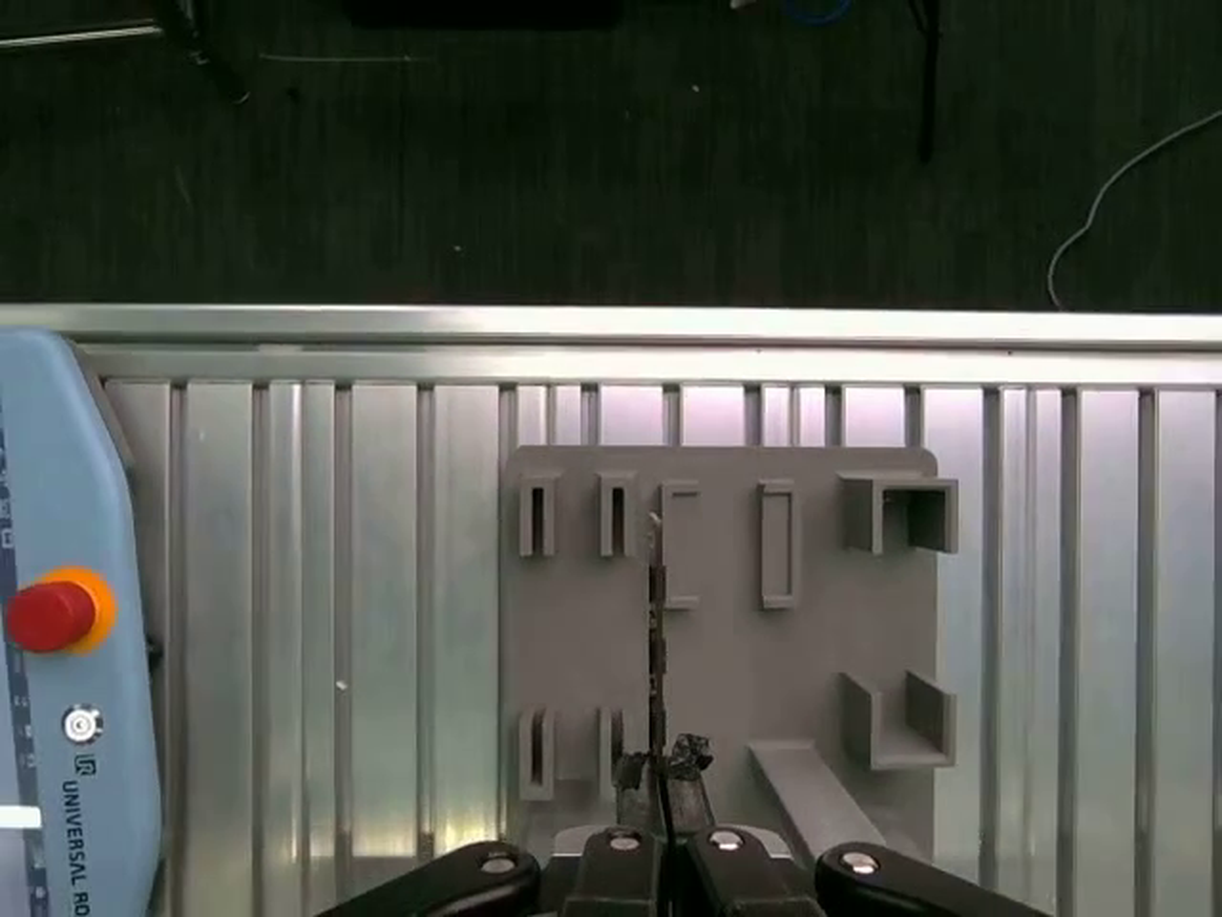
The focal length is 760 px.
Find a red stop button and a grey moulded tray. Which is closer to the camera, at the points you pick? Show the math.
Red stop button: at (52, 616), depth ~ 30.3 cm
Grey moulded tray: at (799, 562), depth ~ 35.1 cm
Compare the depths: 30.3 < 35.1
Closer: red stop button
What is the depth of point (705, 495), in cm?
36.2
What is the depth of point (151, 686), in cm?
36.0
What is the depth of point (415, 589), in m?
0.364
